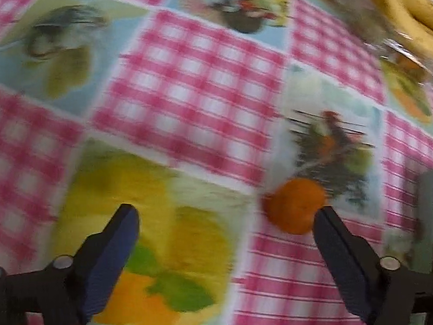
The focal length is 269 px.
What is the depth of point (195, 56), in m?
0.204
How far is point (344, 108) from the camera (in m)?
0.230
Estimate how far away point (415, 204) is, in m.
0.218
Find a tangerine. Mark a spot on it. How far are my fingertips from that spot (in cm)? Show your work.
Where the fingertips would meet: pixel (223, 203), depth ~ 13.1 cm
Tangerine: pixel (294, 204), depth ~ 15.1 cm
Ahead = object depth - fingertip depth = 15.1 - 13.1 = 2.0 cm
Right of the fingertips ~ 4.3 cm
Down from the fingertips ~ 0.8 cm
Distance = sqrt(ahead**2 + right**2 + down**2) = sqrt(2.0**2 + 4.3**2 + 0.8**2) = 4.8 cm
